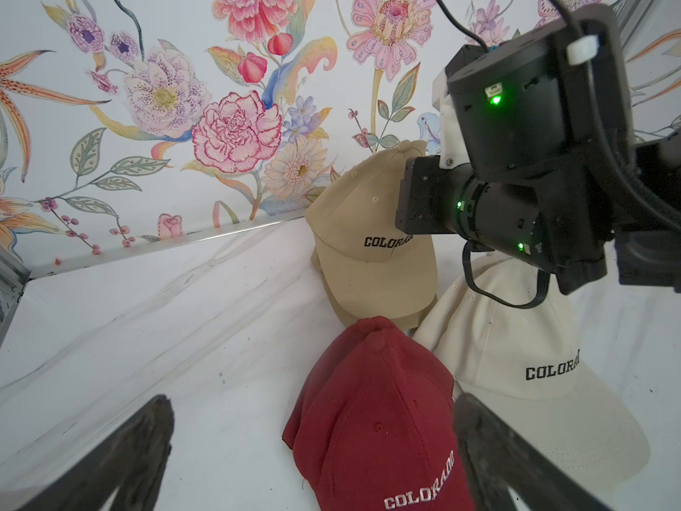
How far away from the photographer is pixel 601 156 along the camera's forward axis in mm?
139

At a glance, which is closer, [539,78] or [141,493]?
[141,493]

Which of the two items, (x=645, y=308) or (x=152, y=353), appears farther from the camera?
(x=645, y=308)

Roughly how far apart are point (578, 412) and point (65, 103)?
28.69 inches

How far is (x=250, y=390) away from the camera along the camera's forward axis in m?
0.37

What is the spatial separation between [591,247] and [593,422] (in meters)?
0.29

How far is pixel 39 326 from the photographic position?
395 mm

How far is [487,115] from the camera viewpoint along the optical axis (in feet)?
0.48

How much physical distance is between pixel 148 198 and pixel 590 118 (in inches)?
22.39

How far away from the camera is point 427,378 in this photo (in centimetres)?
28.7

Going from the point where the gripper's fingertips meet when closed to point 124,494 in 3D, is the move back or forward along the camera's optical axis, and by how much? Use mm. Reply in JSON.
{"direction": "back", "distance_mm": 21}

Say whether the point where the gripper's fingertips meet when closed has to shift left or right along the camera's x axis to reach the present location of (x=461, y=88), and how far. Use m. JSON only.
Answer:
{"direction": "right", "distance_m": 0.068}

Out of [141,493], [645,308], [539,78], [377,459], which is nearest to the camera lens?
[141,493]

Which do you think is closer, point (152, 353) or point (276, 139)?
point (152, 353)

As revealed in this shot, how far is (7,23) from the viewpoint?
286 mm

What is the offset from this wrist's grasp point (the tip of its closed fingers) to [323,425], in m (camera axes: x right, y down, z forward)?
(-0.008, 0.103, 0.180)

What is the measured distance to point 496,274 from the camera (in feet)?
1.21

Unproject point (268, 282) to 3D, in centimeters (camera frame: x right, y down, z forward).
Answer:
(-12.2, 4.2, 47.2)

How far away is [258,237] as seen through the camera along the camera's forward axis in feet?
1.76

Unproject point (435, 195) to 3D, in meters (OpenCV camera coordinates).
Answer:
(0.079, -0.048, 0.250)

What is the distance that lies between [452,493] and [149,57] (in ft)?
1.90

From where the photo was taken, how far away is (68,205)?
0.43 m

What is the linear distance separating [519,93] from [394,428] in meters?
0.23

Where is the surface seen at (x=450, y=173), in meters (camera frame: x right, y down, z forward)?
(0.088, -0.063, 0.242)

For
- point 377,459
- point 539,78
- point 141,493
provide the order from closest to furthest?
point 141,493 → point 539,78 → point 377,459

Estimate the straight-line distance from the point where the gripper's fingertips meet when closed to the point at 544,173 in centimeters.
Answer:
15.2

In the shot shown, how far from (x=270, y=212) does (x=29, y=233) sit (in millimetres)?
416
